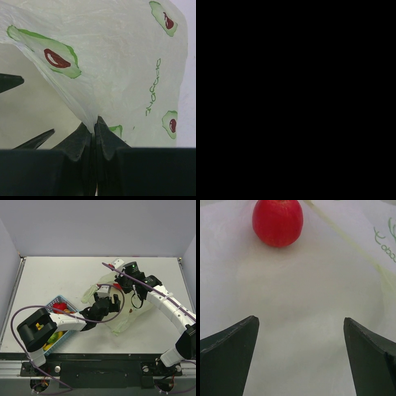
if the hand moves 20cm straight ahead, does it still fall short of the red apple seen at <277, 222>
(1) No
(2) Yes
1
Which way must you shift to be aligned with the red apple seen at <277, 222>: left or right?
(1) right
(2) left
2
